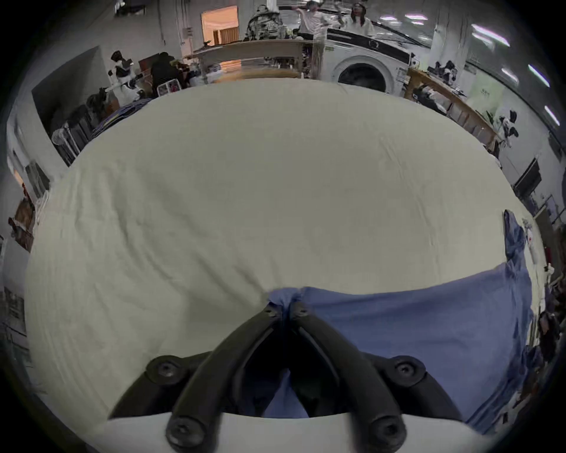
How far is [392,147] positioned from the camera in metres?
0.22

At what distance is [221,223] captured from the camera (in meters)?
0.15

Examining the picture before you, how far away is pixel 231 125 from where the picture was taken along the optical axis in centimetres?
23.7

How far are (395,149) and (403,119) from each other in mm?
211

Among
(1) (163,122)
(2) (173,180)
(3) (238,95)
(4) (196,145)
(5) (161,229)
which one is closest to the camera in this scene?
(5) (161,229)

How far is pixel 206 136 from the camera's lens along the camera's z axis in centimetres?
22.0

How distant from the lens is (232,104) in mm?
291

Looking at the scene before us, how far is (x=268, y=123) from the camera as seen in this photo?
0.24 meters

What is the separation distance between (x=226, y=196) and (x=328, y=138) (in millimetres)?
169

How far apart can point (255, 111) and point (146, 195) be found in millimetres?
237

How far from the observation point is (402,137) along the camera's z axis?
249 millimetres

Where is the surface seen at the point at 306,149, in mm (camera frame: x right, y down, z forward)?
(30, -101, 203)

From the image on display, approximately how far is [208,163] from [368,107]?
1.297 ft

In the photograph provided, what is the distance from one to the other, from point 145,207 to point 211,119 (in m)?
0.21

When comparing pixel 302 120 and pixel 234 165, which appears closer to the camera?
pixel 234 165

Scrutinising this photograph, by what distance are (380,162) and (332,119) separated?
0.13 metres

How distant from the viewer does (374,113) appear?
0.977 feet

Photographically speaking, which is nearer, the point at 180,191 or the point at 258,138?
the point at 180,191

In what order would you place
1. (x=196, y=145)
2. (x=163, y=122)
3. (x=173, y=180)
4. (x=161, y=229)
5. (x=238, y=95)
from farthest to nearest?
(x=238, y=95), (x=163, y=122), (x=196, y=145), (x=173, y=180), (x=161, y=229)

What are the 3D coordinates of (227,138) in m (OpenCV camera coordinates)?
(-0.082, -0.130, 0.215)

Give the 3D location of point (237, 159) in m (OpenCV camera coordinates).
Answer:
(-0.056, -0.082, 0.190)

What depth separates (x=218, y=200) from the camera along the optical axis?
16.0 cm

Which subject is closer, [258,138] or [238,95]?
[258,138]
